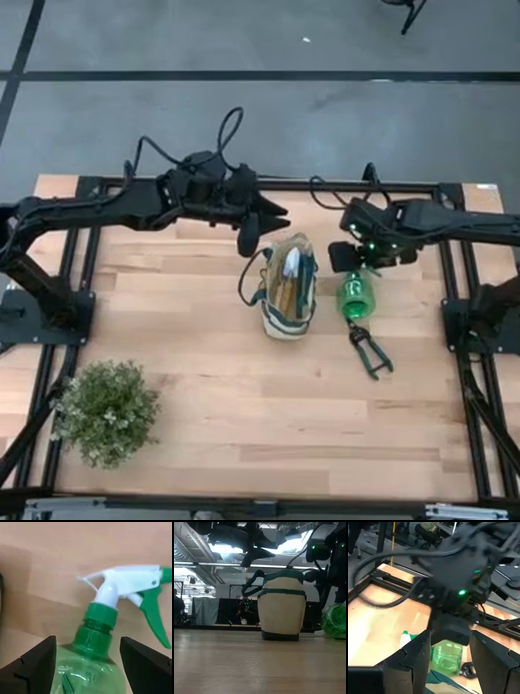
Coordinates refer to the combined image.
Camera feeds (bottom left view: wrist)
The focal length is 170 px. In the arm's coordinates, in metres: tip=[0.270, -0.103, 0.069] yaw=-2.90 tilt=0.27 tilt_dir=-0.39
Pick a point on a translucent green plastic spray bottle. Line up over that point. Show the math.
Translucent green plastic spray bottle: pixel (88, 673)
Going straight down, the gripper lands at: (95, 629)
Error right in the image: about -0.004 m
Error up in the image: about -0.034 m
Image right, in the arm's axes = (cos(yaw), sin(yaw)) = (cos(-2.90), sin(-2.90)) = (-0.971, -0.239)
Image up, in the arm's axes = (-sin(yaw), cos(yaw)) = (0.239, -0.971)
Move = error right * image right + error up * image up = -0.004 * (-0.971, -0.239) + (-0.034) * (0.239, -0.971) = (-0.004, 0.034) m
Goal = tip + move = (0.270, -0.103) + (-0.004, 0.034) = (0.266, -0.069) m
Length of the move = sqrt((-0.004)^2 + 0.034^2) = 0.034 m
Already lined up (within 0.02 m)? 0.034 >= 0.02, so no
